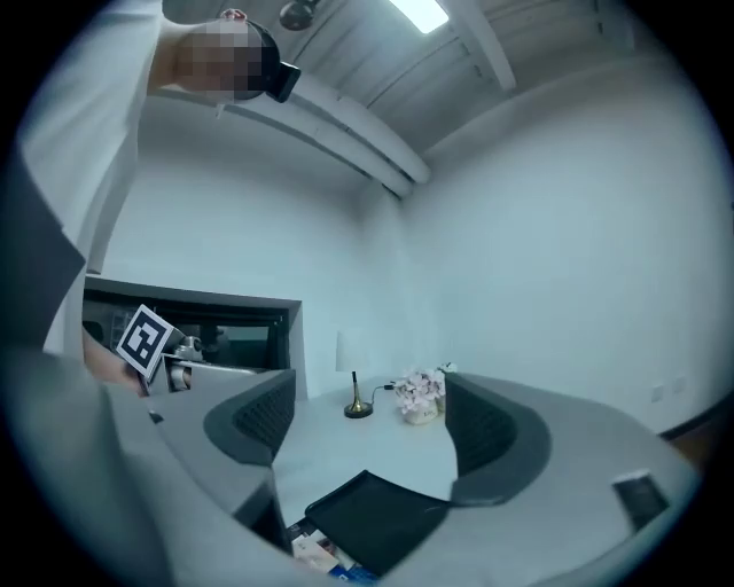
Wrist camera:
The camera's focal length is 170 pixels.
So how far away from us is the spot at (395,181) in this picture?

About 1.35 m.

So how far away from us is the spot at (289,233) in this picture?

About 1.10 m.

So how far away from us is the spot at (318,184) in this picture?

About 1.41 m.

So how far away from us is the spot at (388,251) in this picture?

About 1.34 m.

